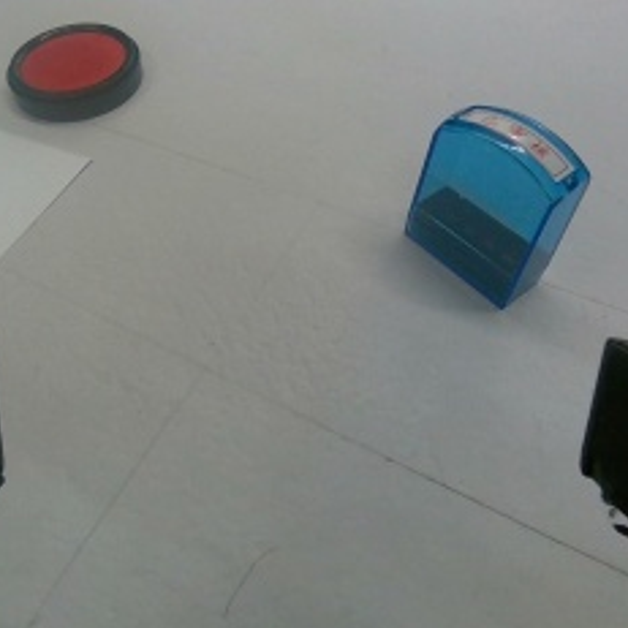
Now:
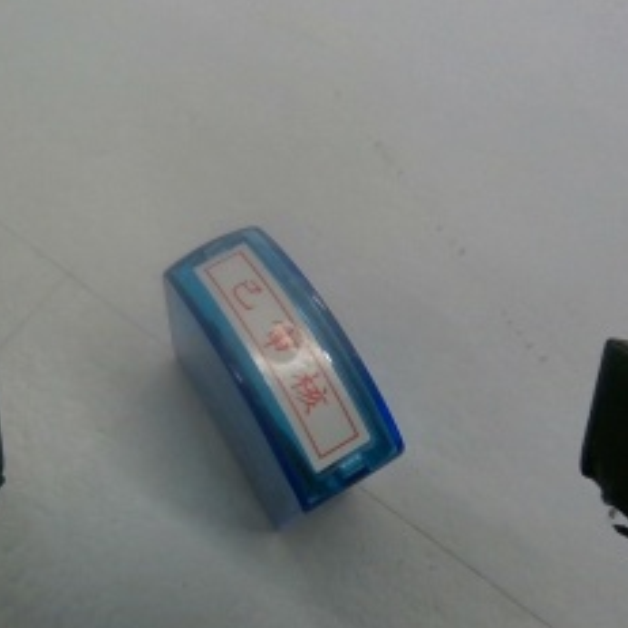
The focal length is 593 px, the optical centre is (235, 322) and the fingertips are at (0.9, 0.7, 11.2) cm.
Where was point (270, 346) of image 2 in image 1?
[514, 134]
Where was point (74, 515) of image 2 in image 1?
[371, 318]
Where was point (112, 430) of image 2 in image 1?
[379, 274]
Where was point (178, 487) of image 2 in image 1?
[431, 297]
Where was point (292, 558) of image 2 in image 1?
[518, 323]
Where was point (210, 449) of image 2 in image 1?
[443, 275]
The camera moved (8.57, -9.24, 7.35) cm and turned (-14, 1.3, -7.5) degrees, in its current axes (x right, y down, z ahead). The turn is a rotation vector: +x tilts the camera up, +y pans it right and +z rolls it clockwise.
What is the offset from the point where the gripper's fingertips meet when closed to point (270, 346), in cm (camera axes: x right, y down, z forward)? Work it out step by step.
Same point in image 1: (514, 134)
Lens distortion: small
Without the rotation = (514, 134) rotated by (14, -1.3, 7.5) degrees = (561, 5)
Parallax in y = 5 − 346 = -341 px
Pixels from centre = 5 − 322 = -317 px
Depth = (focal length × move down − pixels from centre × move ahead) / parallax = (593 × (-9.24) − (-317) × 7.35) / (-341) = (-5479.32 − (-2329.95)) / (-341) = -3149.37 / (-341) = 9.2 cm
Right of the camera = (x − centre x) × depth / focal length = (270 − 235) × 9.2 / 593 = 0.5 cm
Down from the camera = (y − centre y) × depth / focal length = (346 − 322) × 9.2 / 593 = 0.4 cm
From the fingertips = (right, down, depth) − fingertips = (0.5, 0.4, 9.2) − (0.9, 0.7, 11.2) = (-0.4, -0.3, -2.0) cm
Between the fingers? yes
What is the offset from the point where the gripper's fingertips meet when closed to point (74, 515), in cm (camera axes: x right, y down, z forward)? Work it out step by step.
Same point in image 1: (371, 318)
Lens distortion: small
Without the rotation = (371, 318) rotated by (14, -1.3, 7.5) degrees = (370, 188)
Parallax in y = 188 − 515 = -327 px
Pixels from centre = 188 − 322 = -134 px
Depth = (focal length × move down − pixels from centre × move ahead) / parallax = (593 × (-9.24) − (-134) × 7.35) / (-327) = (-5479.32 − (-984.9)) / (-327) = -4494.42 / (-327) = 13.7 cm
Right of the camera = (x − centre x) × depth / focal length = (74 − 235) × 13.7 / 593 = -3.7 cm
Down from the camera = (y − centre y) × depth / focal length = (515 − 322) × 13.7 / 593 = 4.5 cm
From the fingertips = (right, down, depth) − fingertips = (-3.7, 4.5, 13.7) − (0.9, 0.7, 11.2) = (-4.6, 3.8, 2.5) cm
Between the fingers? no
